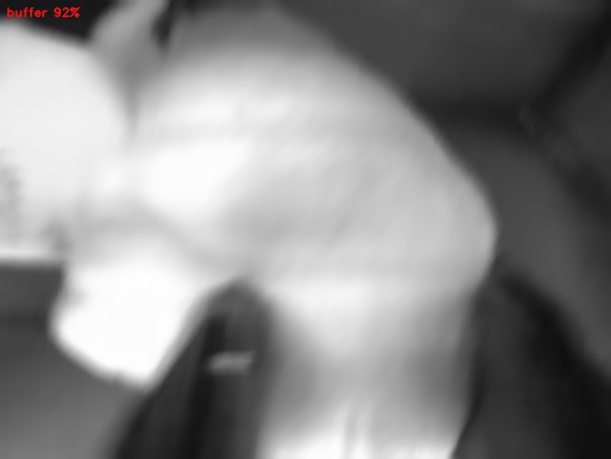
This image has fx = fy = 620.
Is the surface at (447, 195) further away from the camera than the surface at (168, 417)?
yes
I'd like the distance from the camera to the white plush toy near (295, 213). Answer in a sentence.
The distance from the camera to the white plush toy near (295, 213) is 3.7 inches.
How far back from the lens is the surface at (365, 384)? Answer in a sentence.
The surface at (365, 384) has a depth from the camera of 3.7 inches.
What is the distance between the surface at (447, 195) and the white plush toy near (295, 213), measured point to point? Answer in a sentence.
Between the surface at (447, 195) and the white plush toy near (295, 213), the distance is 1.0 inches.
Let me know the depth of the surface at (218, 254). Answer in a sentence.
The distance between the lens and the surface at (218, 254) is 3.8 inches.
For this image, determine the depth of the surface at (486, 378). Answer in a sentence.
Relative to the camera, the surface at (486, 378) sits at a depth of 3.6 inches.
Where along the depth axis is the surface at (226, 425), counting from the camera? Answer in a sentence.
Measured from the camera, the surface at (226, 425) is 2.8 inches away.
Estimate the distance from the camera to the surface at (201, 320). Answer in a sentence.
Relative to the camera, the surface at (201, 320) sits at a depth of 3.5 inches.
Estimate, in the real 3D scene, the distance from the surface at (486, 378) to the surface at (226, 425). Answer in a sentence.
From the surface at (486, 378) to the surface at (226, 425) it is 1.6 inches.
